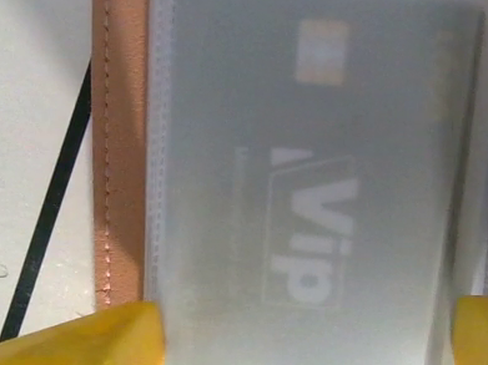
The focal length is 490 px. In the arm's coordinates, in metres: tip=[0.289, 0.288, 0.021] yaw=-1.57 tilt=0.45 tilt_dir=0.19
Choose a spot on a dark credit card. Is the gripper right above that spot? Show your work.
Dark credit card: at (320, 176)
Where the gripper would land: (305, 325)
Offset right in the picture ≈ 0.004 m
Offset up in the picture ≈ 0.029 m
Picture right, in the arm's axes = (cos(yaw), sin(yaw)) = (cos(-1.57), sin(-1.57)) = (0.001, -1.000)
Picture up, in the arm's axes = (-sin(yaw), cos(yaw)) = (1.000, 0.001)
Move = offset right × picture right + offset up × picture up = 0.004 × (0.001, -1.000) + 0.029 × (1.000, 0.001) = (0.029, -0.004) m
Target = tip + move = (0.289, 0.288) + (0.029, -0.004) = (0.318, 0.284) m
Length of the move = √(0.029² + (-0.004)²) = 0.029 m
Lined up (within 0.02 m)? 0.029 ≥ 0.02, so no
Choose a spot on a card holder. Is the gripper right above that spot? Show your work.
Card holder: at (120, 113)
Where the gripper would land: (305, 325)
Offset right in the picture ≈ -0.036 m
Offset up in the picture ≈ 0.041 m
Picture right, in the arm's axes = (cos(yaw), sin(yaw)) = (cos(-1.57), sin(-1.57)) = (0.001, -1.000)
Picture up, in the arm's axes = (-sin(yaw), cos(yaw)) = (1.000, 0.001)
Move = offset right × picture right + offset up × picture up = -0.036 × (0.001, -1.000) + 0.041 × (1.000, 0.001) = (0.041, 0.036) m
Target = tip + move = (0.289, 0.288) + (0.041, 0.036) = (0.330, 0.324) m
Length of the move = √(0.041² + 0.036²) = 0.055 m
Lined up (within 0.02 m)? 0.055 ≥ 0.02, so no
